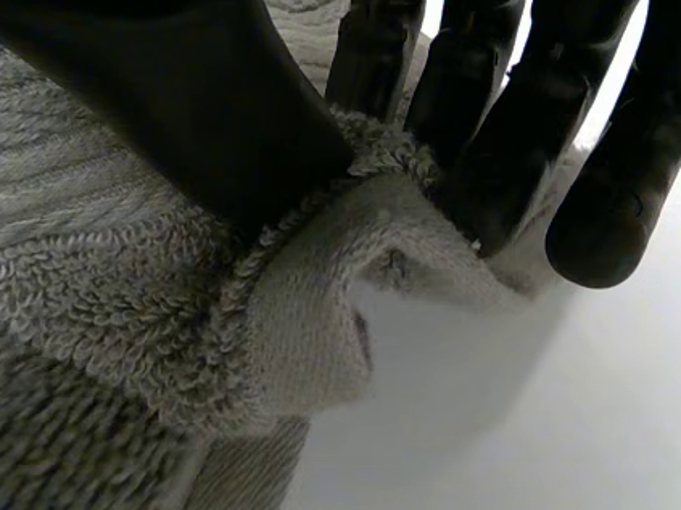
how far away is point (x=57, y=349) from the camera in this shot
about 11.2 cm
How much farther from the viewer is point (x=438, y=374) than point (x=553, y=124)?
about 3.2 cm
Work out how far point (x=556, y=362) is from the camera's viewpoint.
about 15.1 cm
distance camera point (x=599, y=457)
about 13.9 cm
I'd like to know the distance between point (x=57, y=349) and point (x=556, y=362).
about 10.9 cm
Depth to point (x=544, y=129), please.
about 11.1 cm
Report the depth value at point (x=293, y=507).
about 12.3 cm
